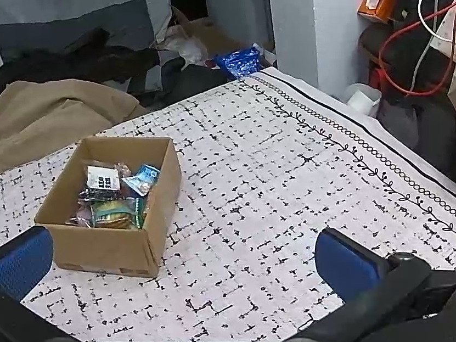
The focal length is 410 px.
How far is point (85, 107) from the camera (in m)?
1.123
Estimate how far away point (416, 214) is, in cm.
49.4
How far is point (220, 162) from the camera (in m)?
0.686
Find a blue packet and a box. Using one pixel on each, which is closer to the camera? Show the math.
Blue packet: pixel (248, 57), depth ≈ 149.4 cm
Box: pixel (135, 253), depth ≈ 48.4 cm
Depths: 48.4 < 149.4
Closer to the camera: box
